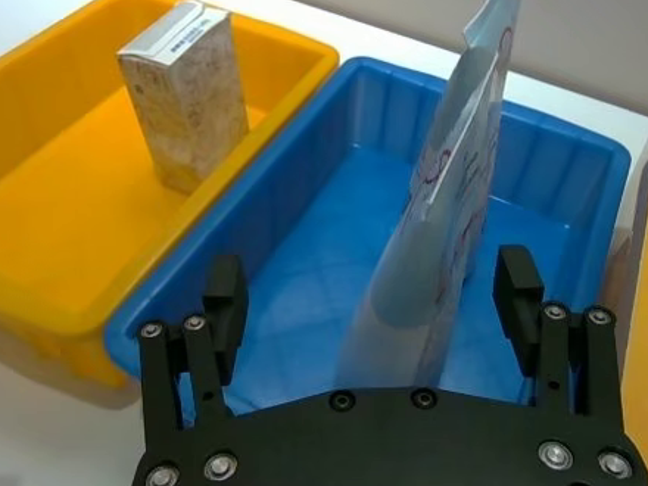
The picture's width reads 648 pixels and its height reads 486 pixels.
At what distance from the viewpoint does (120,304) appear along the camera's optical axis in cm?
23.6

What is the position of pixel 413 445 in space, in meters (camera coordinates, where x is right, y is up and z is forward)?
(0.016, -0.037, 0.108)

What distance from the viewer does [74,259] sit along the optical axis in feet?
1.113

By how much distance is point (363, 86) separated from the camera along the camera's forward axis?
1.180 feet

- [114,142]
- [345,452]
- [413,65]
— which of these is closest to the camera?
[345,452]

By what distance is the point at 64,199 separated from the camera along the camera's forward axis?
365mm

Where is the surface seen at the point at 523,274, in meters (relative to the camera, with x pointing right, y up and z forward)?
(0.056, -0.009, 0.160)

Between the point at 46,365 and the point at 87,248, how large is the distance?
7.4 centimetres

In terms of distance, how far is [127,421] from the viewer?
28.5 cm

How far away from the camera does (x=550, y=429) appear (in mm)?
108

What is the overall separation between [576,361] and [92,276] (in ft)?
0.886

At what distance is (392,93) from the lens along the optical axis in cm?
35.3

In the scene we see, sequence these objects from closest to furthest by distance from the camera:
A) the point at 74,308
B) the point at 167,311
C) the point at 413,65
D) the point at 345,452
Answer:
the point at 345,452 → the point at 167,311 → the point at 74,308 → the point at 413,65

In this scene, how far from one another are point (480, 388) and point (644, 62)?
0.289m

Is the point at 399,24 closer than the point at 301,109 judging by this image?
No

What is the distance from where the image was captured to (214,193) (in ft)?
0.903

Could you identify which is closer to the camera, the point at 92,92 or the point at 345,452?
the point at 345,452

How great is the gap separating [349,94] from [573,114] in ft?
0.662

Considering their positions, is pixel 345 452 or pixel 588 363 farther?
pixel 588 363

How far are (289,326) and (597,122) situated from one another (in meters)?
0.297

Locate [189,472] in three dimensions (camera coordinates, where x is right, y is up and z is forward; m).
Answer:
(-0.024, -0.041, 0.108)

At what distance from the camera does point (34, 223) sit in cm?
35.3
